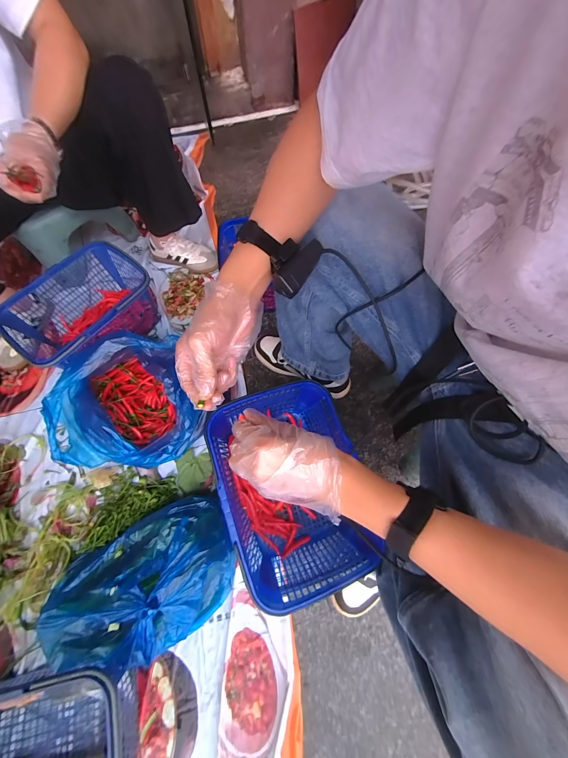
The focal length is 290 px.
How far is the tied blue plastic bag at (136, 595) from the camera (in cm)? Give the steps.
Edges: (45, 656), (230, 540)
Actual size ≈ 40.5 cm
Size in the image = √((230 - 45)² + (656 - 540)²) = 218 px
Depth = focal length · actual size / size in the image = 290 · 40.5 / 218 = 53.9 cm
